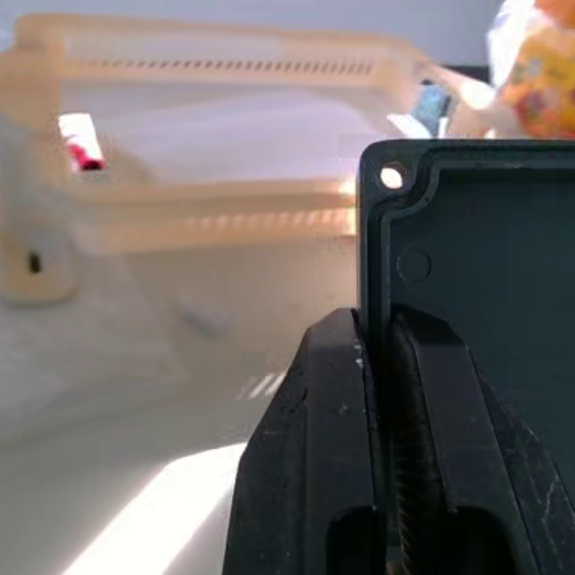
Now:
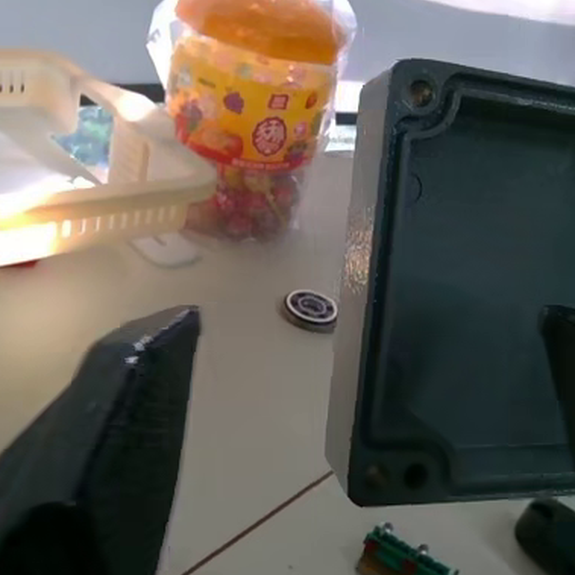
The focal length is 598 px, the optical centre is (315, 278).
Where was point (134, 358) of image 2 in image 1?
on the gripper
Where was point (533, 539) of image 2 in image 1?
out of view
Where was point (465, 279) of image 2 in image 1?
moved
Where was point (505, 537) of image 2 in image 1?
out of view
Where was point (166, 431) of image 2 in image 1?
on the gripper
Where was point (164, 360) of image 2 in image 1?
on the gripper
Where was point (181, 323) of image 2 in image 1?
on the gripper
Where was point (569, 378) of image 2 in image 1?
on the gripper
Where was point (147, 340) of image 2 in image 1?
on the gripper
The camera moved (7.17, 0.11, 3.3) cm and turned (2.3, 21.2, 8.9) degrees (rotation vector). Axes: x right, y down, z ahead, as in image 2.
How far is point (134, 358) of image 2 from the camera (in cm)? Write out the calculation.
Same point in image 1: it moves with the camera, so can't triangulate
Estimated depth ≈ 7.4 cm
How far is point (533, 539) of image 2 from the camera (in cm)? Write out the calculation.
Same point in image 1: out of view, so can't triangulate
Estimated depth ≈ 33.9 cm
